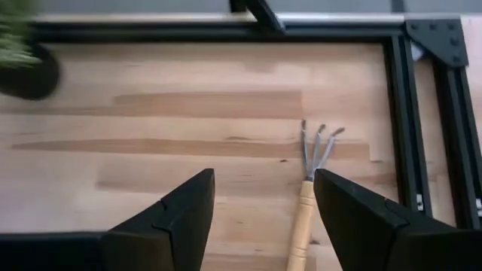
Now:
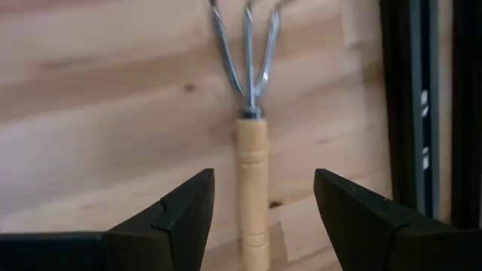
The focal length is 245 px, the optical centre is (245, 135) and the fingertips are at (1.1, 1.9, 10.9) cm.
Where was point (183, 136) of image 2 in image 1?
[273, 182]
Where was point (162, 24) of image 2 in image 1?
[279, 131]
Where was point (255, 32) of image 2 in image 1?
[321, 143]
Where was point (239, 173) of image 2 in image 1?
[297, 210]
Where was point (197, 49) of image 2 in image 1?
[292, 144]
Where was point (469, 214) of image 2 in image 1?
out of view
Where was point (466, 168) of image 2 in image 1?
out of view
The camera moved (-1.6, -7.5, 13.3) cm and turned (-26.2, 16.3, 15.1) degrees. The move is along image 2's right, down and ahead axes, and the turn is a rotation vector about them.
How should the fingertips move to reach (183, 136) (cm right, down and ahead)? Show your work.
Match in image 1: (273, 182)
Lens distortion: small
Corrected for the turn = (273, 182) rotated by (26.2, -16.3, -15.1) degrees = (198, 69)
Disparity in y = 69 - 136 = -67 px
Pixels from centre = 69 - 135 = -66 px
Depth = (focal length * move down - pixels from centre * move ahead) / disparity = (245 * (-7.5) - (-66) * 13.3) / (-67) = (-1837.5 - (-877.8)) / (-67) = -959.7 / (-67) = 14.3 cm
Right of the camera = (x - centre x) * depth / focal length = (183 - 245) * 14.3 / 245 = -3.6 cm
Down from the camera = (y - centre y) * depth / focal length = (136 - 135) * 14.3 / 245 = 0.1 cm
From the fingertips = (right, down, depth) - fingertips = (-3.6, 0.1, 14.3) - (1.1, 1.9, 10.9) = (-4.7, -1.8, 3.4) cm
Between the fingers? no
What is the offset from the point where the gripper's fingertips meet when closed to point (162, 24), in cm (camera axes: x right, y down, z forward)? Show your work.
Match in image 1: (279, 131)
Lens distortion: small
Corrected for the turn = (279, 131) rotated by (26.2, -16.3, -15.1) degrees = (189, 9)
Disparity in x = 189 - 162 = 27 px
Pixels from centre = 189 - 245 = -56 px
Depth = (focal length * move right - pixels from centre * move ahead) / disparity = (245 * (-1.6) - (-56) * 13.3) / 27 = (-392 - (-744.8)) / 27 = 352.8 / 27 = 13.1 cm
Right of the camera = (x - centre x) * depth / focal length = (162 - 245) * 13.1 / 245 = -4.4 cm
Down from the camera = (y - centre y) * depth / focal length = (24 - 135) * 13.1 / 245 = -5.9 cm
From the fingertips = (right, down, depth) - fingertips = (-4.4, -5.9, 13.1) - (1.1, 1.9, 10.9) = (-5.5, -7.8, 2.2) cm
Between the fingers? no
